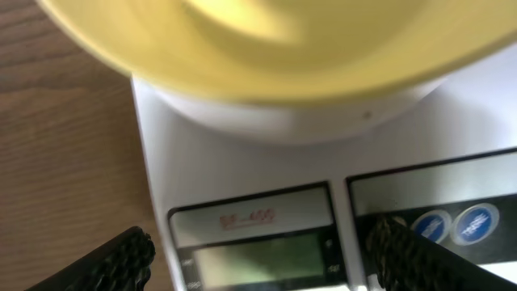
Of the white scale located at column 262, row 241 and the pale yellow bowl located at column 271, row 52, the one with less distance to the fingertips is the white scale.
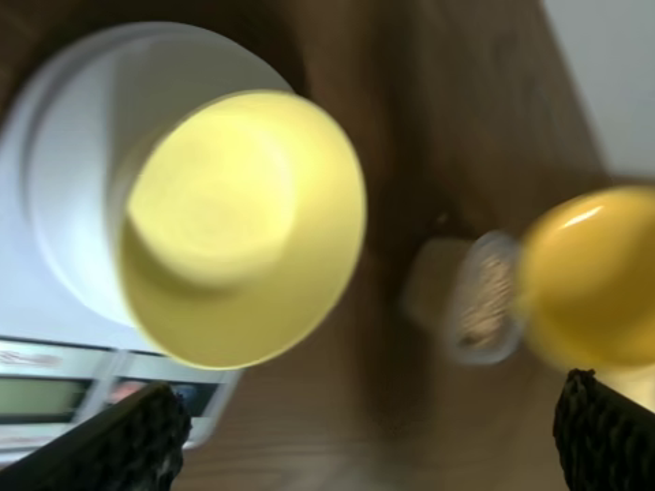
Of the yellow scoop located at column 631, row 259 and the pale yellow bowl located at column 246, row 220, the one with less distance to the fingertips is the pale yellow bowl.
